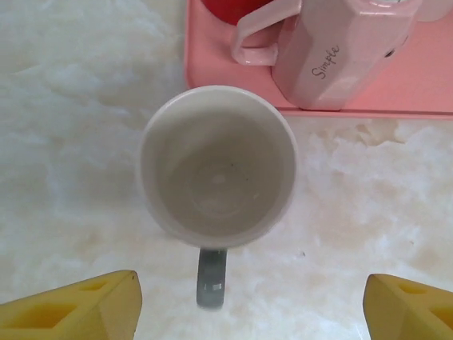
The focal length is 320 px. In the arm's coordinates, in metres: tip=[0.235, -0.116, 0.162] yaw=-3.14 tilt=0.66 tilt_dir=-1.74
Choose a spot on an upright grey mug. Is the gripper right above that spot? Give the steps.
Upright grey mug: pixel (217, 166)
Going straight down, the gripper lands at: (226, 256)
Offset right in the picture ≈ -0.008 m
Offset up in the picture ≈ 0.069 m
Picture right, in the arm's axes = (cos(yaw), sin(yaw)) = (cos(-3.14), sin(-3.14)) = (-1.000, -0.002)
Picture up, in the arm's axes = (-sin(yaw), cos(yaw)) = (0.002, -1.000)
Move = offset right × picture right + offset up × picture up = -0.008 × (-1.000, -0.002) + 0.069 × (0.002, -1.000) = (0.008, -0.069) m
New position = tip + move = (0.235, -0.116) + (0.008, -0.069) = (0.243, -0.185) m
Length of the move = √(0.008² + (-0.069)²) = 0.069 m
Lined up (within 0.02 m)? 0.069 ≥ 0.02, so no
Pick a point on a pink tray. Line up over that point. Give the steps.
Pink tray: pixel (447, 90)
Going straight down, the gripper lands at: (226, 256)
Offset right in the picture ≈ 0.200 m
Offset up in the picture ≈ 0.148 m
Picture right, in the arm's axes = (cos(yaw), sin(yaw)) = (cos(-3.14), sin(-3.14)) = (-1.000, -0.002)
Picture up, in the arm's axes = (-sin(yaw), cos(yaw)) = (0.002, -1.000)
Move = offset right × picture right + offset up × picture up = 0.200 × (-1.000, -0.002) + 0.148 × (0.002, -1.000) = (-0.200, -0.148) m
New position = tip + move = (0.235, -0.116) + (-0.200, -0.148) = (0.035, -0.264) m
Length of the move = √((-0.200)² + (-0.148)²) = 0.249 m
Lined up before the move (within 0.02 m)? 0.249 ≥ 0.02, so no
